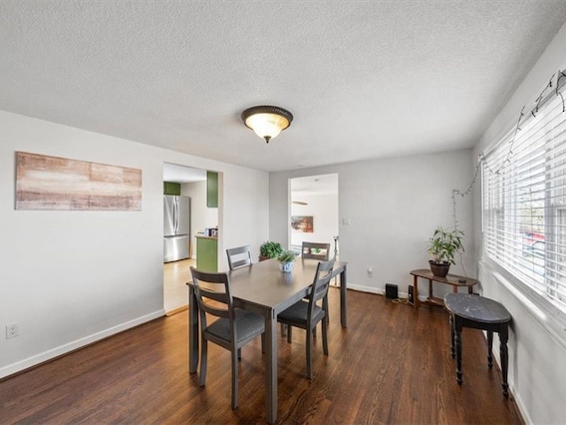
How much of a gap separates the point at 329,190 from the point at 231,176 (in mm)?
4922

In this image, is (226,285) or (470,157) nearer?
(226,285)

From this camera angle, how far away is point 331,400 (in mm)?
1815

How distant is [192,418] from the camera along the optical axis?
66.1 inches

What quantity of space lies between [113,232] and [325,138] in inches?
108

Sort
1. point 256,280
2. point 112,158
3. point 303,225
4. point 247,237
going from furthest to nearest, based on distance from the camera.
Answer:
point 303,225
point 247,237
point 112,158
point 256,280

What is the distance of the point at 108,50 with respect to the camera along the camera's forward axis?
4.47ft

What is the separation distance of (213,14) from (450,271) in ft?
13.5

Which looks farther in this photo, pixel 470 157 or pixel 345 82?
pixel 470 157

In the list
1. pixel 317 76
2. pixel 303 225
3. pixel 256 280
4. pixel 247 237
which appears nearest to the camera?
pixel 317 76

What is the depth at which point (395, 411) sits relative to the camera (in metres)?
1.71

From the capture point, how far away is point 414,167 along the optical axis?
380 centimetres

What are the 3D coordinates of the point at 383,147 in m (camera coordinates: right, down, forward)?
(1.38, -0.90, 3.32)

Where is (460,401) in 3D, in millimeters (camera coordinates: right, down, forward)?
(1321, 1399, 1782)

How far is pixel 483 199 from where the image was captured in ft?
9.14

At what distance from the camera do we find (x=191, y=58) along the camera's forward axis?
4.66ft

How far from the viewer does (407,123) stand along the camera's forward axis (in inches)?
95.3

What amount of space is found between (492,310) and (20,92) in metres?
4.00

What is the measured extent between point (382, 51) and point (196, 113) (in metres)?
1.57

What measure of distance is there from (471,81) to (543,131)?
1.76 ft

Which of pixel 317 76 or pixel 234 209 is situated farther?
pixel 234 209

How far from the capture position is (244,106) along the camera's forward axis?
2.03 meters

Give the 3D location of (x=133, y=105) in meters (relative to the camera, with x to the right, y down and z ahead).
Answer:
(-1.24, -0.89, 2.05)
